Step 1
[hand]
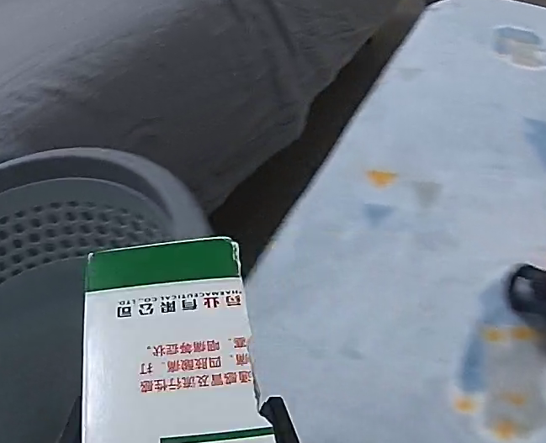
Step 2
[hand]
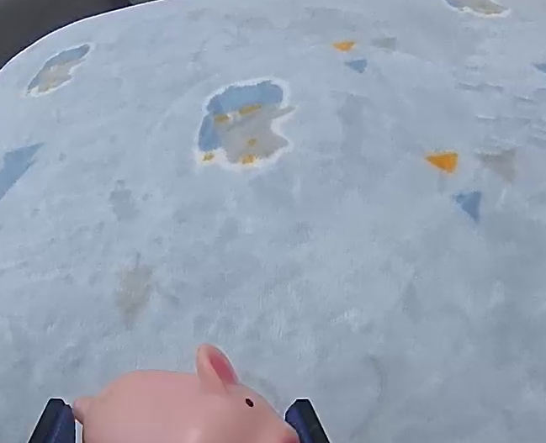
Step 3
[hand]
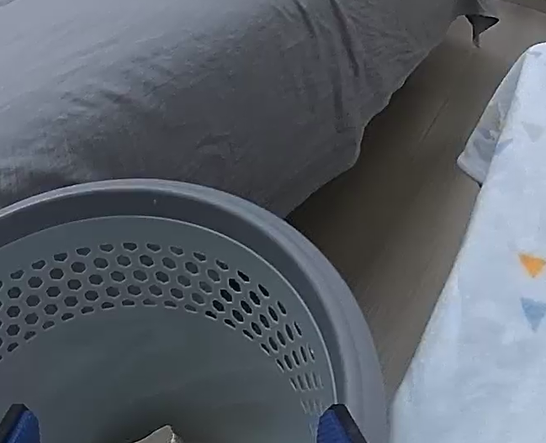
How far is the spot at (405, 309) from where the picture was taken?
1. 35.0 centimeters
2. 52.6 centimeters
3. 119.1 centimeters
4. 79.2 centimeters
4.
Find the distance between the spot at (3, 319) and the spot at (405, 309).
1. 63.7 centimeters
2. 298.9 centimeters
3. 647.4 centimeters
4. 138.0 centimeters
1.
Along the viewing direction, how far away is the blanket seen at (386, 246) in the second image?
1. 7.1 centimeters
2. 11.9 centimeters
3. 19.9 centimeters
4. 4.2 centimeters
3.
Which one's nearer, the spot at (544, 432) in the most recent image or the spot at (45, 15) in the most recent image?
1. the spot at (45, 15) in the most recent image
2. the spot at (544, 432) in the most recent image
2.
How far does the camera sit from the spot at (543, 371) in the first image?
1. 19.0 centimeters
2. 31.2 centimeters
1.
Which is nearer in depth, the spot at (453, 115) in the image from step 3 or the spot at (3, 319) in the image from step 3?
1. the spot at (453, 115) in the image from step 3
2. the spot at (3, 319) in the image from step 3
2.
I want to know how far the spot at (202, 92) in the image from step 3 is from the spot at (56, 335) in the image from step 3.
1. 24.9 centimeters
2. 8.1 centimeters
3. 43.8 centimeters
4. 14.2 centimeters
1.
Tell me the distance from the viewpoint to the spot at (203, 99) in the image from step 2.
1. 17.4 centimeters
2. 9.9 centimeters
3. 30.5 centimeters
3.
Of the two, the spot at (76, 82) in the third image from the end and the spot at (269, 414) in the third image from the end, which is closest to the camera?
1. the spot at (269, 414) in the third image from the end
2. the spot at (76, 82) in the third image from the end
1.
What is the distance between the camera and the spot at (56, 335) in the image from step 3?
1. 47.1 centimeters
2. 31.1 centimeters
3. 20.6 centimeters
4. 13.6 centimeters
2.
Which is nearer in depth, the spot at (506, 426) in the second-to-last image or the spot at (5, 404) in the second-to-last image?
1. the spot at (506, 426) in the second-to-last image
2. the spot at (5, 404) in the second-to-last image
1.
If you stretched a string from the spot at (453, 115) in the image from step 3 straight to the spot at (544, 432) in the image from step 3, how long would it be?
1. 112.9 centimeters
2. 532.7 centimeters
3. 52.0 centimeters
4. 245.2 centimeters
1.
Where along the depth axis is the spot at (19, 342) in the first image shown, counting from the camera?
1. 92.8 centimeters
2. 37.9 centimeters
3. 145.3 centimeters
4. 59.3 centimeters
2.
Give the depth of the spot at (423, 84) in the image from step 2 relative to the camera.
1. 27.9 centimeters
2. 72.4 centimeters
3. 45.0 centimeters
1.
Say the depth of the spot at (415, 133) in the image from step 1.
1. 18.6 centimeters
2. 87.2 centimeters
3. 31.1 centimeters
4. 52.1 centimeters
3.
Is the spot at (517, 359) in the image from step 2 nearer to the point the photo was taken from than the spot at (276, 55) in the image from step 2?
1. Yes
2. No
1.
